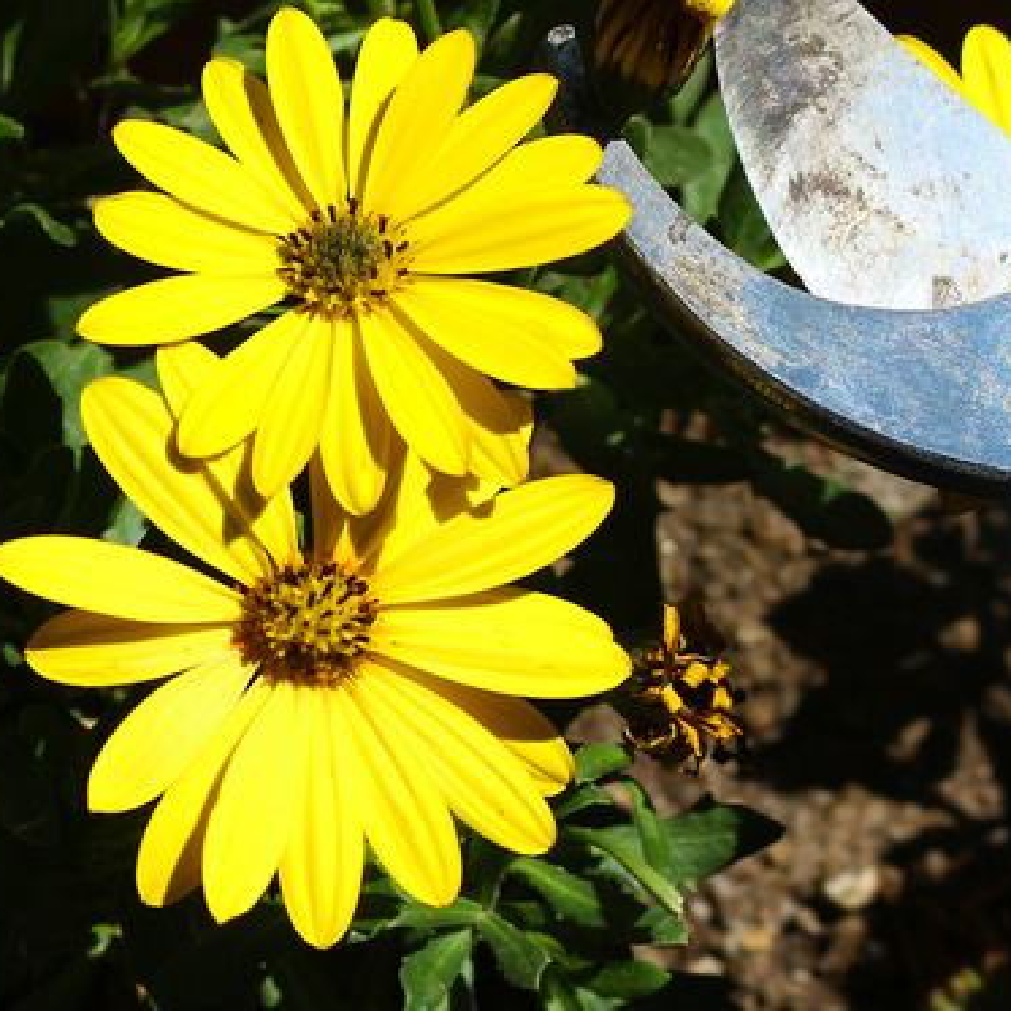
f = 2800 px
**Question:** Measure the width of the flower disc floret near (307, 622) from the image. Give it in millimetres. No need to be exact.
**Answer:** 14 millimetres

